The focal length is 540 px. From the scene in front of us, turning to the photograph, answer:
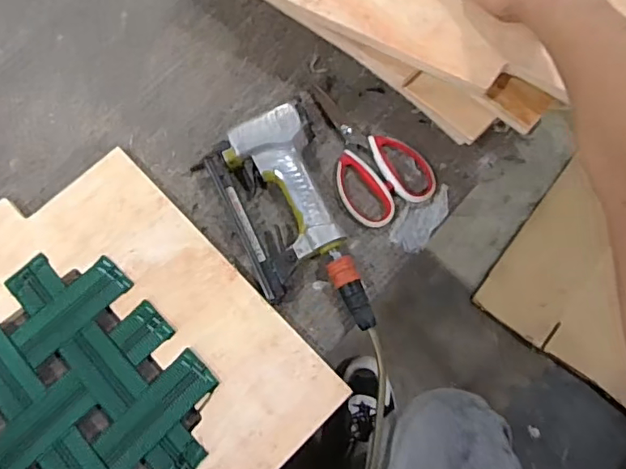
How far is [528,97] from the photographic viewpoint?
56.0cm

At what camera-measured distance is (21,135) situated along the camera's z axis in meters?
0.62

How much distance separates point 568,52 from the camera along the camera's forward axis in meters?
0.43

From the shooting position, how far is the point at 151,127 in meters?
0.62

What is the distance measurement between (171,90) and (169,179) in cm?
11.8

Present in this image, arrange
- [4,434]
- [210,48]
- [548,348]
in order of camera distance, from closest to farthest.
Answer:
1. [4,434]
2. [210,48]
3. [548,348]

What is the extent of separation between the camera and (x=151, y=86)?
640mm

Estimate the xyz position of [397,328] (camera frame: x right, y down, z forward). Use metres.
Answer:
(0.159, 0.179, 1.036)

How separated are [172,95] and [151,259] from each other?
209 millimetres

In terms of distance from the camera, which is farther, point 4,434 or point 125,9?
point 125,9

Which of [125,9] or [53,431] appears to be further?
[125,9]

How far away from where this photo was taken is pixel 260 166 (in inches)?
22.75

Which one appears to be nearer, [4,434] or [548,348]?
[4,434]

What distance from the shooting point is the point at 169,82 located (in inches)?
25.28

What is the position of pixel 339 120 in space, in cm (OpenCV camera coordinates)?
(3.0, -13.2, 62.0)

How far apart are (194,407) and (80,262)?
0.20 m

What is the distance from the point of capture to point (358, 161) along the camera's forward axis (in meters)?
0.60

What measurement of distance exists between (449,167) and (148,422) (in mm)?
411

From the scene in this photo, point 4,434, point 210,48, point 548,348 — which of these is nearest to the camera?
point 4,434

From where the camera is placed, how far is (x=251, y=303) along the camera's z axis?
54.7 centimetres

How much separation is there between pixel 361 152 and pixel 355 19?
0.461 feet

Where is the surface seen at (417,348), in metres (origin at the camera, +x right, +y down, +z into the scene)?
(0.197, 0.216, 1.038)

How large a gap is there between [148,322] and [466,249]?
720 millimetres
